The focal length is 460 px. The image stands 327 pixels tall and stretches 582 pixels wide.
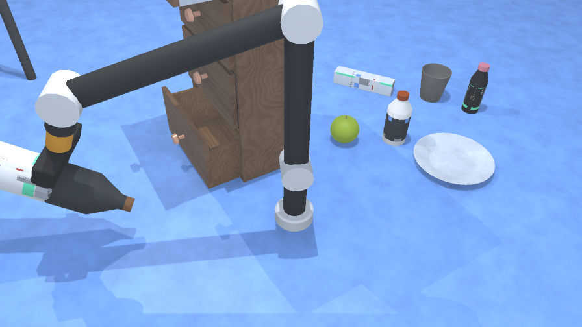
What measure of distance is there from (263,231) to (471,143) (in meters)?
0.625

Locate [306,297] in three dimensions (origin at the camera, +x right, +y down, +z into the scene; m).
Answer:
(0.031, 0.260, 0.892)

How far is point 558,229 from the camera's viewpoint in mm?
1038

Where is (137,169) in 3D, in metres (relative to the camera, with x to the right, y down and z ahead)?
(-0.385, 0.015, 1.152)

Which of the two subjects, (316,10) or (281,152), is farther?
(281,152)

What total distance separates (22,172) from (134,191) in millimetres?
275

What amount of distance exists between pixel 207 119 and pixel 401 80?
0.647 meters

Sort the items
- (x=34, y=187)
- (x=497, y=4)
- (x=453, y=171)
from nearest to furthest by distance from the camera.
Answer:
(x=34, y=187), (x=453, y=171), (x=497, y=4)

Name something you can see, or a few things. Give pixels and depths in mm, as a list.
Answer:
- plate [454,158]: 1207 mm
- bottle [68,188]: 879 mm

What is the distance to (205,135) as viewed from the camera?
1.242 metres

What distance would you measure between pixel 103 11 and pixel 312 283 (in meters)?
1.484

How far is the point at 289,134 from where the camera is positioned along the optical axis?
0.858 meters

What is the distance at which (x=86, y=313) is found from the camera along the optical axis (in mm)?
857

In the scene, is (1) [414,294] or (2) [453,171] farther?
(2) [453,171]

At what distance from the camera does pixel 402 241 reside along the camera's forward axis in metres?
1.002

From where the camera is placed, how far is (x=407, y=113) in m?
1.181

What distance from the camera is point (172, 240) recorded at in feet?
3.243

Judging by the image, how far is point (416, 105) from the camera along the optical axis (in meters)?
1.395
